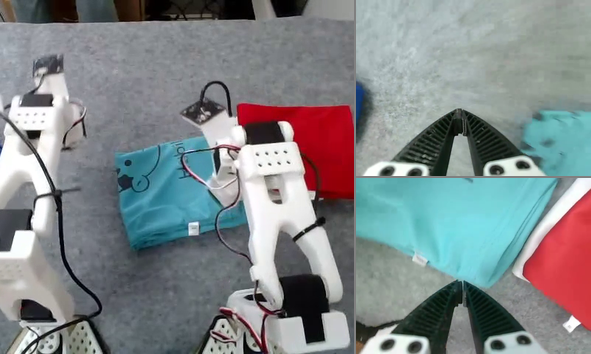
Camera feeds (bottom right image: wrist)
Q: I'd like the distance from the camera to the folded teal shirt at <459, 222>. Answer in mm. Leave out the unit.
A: 164
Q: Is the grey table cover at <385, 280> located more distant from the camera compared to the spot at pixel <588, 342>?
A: Nope.
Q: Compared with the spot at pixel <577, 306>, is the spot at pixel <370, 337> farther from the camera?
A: Yep.
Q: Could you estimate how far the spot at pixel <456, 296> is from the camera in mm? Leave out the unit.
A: 119
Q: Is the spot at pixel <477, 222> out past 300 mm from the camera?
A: Nope.
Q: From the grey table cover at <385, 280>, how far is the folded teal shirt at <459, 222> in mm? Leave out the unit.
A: 116
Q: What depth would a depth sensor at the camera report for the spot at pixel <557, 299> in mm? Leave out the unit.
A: 150
